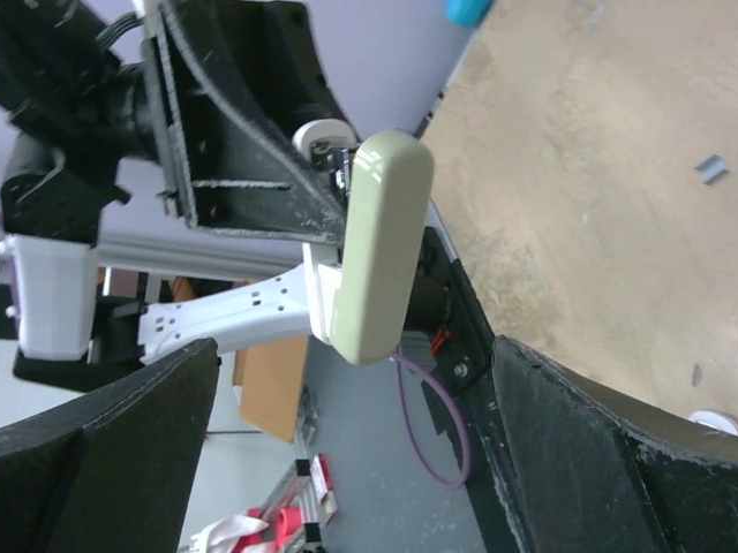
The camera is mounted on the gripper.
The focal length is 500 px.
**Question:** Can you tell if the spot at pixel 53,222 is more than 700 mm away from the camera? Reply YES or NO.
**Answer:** NO

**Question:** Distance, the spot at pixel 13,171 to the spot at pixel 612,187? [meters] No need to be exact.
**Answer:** about 0.41 m

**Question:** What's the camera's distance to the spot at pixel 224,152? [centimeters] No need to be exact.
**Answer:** about 22 cm

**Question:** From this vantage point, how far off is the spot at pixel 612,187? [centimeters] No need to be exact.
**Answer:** about 39 cm

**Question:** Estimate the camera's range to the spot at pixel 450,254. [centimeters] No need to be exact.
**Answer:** about 57 cm

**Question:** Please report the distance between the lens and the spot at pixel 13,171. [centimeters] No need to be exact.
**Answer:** about 29 cm

